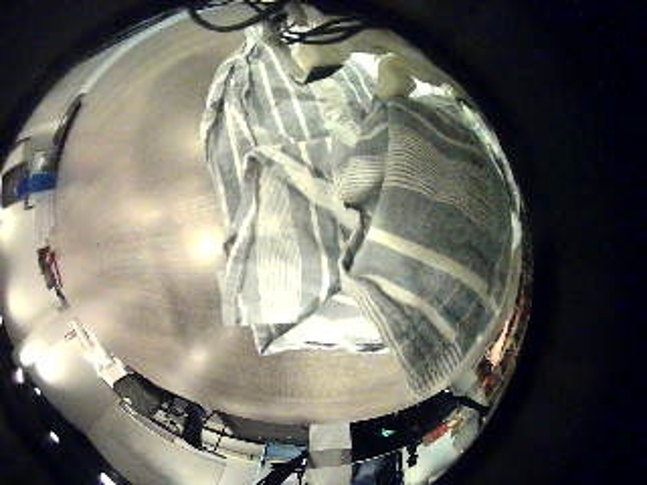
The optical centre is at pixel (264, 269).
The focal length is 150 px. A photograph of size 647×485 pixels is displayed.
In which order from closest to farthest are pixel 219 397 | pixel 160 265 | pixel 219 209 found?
pixel 219 209 < pixel 160 265 < pixel 219 397

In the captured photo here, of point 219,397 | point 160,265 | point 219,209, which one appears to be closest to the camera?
point 219,209

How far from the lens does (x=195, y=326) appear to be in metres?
0.13

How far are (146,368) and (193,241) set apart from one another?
1.014 ft

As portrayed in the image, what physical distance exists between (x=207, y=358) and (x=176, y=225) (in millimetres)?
141

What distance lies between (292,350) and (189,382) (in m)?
0.19

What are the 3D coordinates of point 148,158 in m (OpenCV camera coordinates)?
(-0.101, -0.097, 0.092)

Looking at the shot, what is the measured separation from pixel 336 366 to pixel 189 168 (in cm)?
20.6

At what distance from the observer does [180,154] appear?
0.09m

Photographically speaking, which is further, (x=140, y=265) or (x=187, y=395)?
(x=187, y=395)

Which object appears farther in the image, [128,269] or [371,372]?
[128,269]

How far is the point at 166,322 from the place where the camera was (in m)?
0.14

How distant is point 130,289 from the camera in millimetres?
145

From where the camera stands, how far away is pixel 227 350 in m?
0.14

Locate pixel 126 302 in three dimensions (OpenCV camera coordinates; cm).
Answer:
(-18.4, 4.5, 15.6)

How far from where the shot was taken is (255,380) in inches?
5.66

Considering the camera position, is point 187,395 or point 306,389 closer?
point 306,389

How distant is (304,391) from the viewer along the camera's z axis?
136 mm

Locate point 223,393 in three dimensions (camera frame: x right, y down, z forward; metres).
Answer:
(-0.056, 0.175, 0.170)

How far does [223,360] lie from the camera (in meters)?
0.14

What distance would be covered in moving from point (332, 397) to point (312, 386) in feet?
0.12

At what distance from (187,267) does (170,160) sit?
0.09m

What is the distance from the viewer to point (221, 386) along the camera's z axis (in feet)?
0.54
